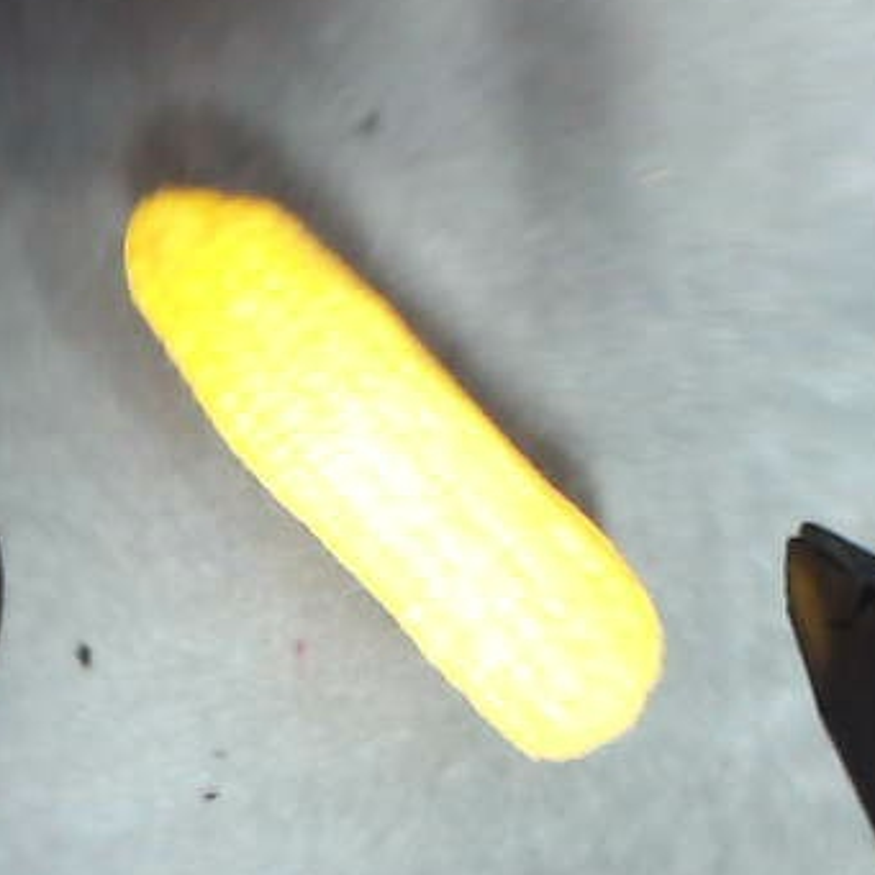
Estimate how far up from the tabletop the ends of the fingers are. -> I'd estimate 11.4cm.
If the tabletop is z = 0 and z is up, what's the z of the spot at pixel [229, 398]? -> Its height is 3.4cm.
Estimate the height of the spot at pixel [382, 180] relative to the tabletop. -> It's 0.0cm up.
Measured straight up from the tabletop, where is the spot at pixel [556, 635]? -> Its height is 4.7cm.
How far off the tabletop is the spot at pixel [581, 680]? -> Its height is 4.8cm.
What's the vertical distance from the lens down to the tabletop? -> It's 24.3cm up.
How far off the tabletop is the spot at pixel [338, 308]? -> It's 3.6cm up.
